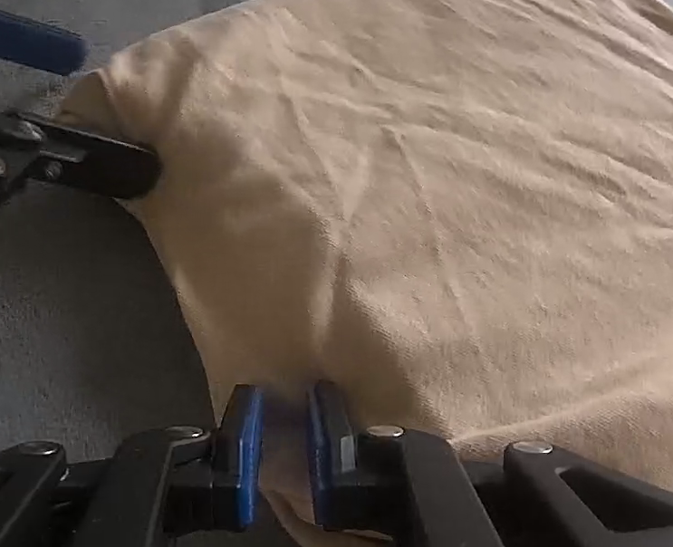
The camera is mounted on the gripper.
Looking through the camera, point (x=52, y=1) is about 31.7 cm away.
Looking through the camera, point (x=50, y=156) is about 17.3 cm away.
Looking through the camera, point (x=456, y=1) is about 24.8 cm away.
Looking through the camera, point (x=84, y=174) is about 19.0 cm away.
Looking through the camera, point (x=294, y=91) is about 21.0 cm away.
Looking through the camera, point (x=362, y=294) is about 16.6 cm away.
